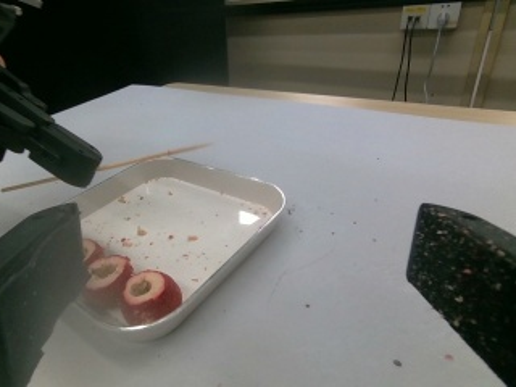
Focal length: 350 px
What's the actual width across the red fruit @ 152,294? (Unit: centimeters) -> about 2.9 centimeters
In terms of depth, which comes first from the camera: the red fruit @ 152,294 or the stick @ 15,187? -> the red fruit
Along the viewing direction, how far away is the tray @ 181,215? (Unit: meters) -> about 0.263 meters
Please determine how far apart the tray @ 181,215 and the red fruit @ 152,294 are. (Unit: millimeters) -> about 97 millimeters
